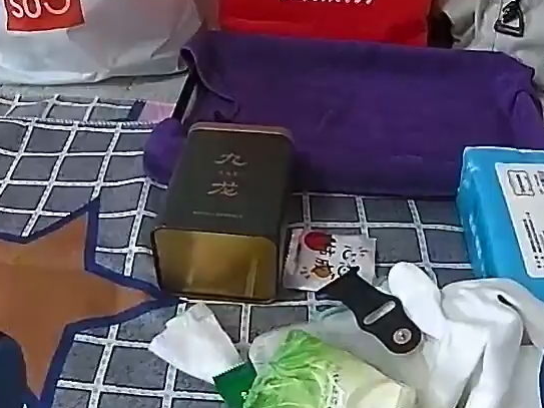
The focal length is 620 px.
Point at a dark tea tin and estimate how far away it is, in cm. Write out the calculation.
Location: (225, 213)
Opposite edges: (164, 205), (283, 219)
Span in the image = √((283 - 164)² + (219 - 205)²) = 120 px
Real span ≈ 7.6 cm
Distance from the camera = focal length × real span / span in the image = 620 × 7.6 / 120 = 39.3 cm
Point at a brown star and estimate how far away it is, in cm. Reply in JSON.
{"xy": [25, 293], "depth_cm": 39.1}
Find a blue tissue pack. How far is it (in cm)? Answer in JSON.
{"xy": [541, 233], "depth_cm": 37.9}
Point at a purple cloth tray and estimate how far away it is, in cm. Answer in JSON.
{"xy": [376, 107], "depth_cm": 59.5}
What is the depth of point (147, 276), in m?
0.414
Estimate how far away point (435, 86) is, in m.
0.628
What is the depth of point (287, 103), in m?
0.598
